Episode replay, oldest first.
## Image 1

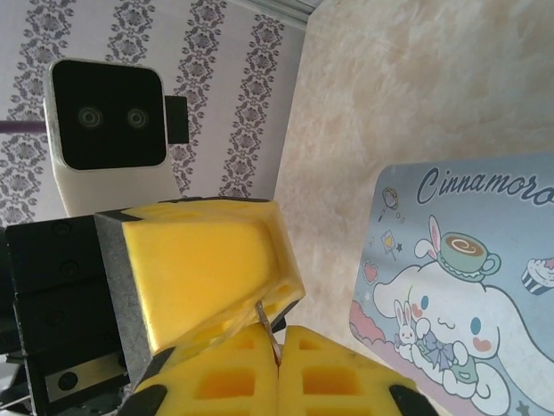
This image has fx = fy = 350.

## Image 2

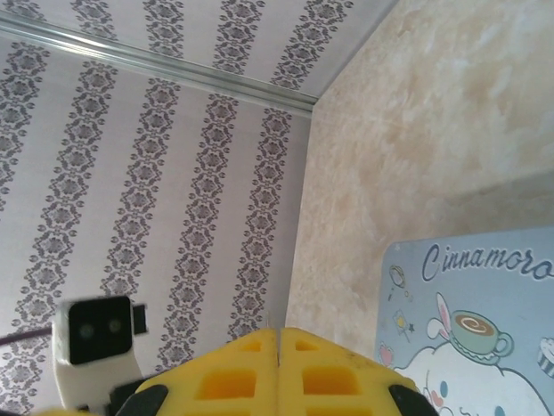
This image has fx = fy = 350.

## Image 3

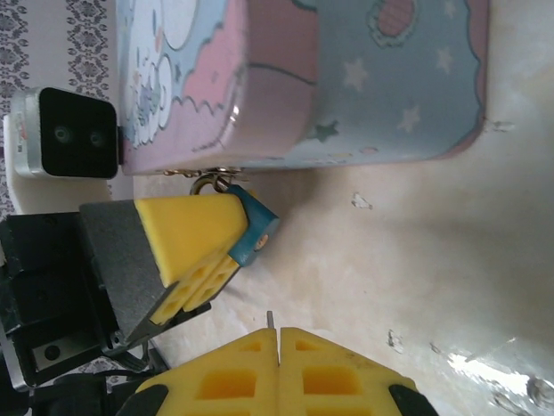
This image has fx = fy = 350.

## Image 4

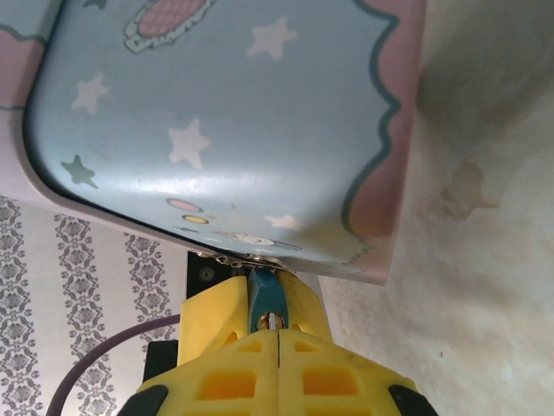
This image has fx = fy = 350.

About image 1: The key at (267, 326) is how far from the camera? 8.8 cm
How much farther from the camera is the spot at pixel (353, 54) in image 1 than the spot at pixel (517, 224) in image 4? 36.2 cm
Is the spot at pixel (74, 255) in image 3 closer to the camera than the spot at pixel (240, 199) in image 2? Yes
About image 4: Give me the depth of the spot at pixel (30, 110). 6.4 cm
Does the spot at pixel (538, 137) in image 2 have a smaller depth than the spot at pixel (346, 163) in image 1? Yes
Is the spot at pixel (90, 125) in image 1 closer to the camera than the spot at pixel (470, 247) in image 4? Yes
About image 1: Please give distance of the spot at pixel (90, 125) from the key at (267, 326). 10.6 cm
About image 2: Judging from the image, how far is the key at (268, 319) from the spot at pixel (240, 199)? 27.2 cm
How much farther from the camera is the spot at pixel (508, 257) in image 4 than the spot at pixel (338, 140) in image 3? 8.2 cm
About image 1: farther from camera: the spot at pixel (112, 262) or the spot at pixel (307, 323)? The spot at pixel (307, 323)
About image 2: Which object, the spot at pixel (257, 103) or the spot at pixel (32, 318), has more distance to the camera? The spot at pixel (257, 103)
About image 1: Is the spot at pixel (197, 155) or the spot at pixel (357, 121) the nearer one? The spot at pixel (357, 121)
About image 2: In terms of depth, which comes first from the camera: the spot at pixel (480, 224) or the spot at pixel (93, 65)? The spot at pixel (480, 224)
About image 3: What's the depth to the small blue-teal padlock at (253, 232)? 13.8 cm
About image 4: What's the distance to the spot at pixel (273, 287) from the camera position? 10.8 cm
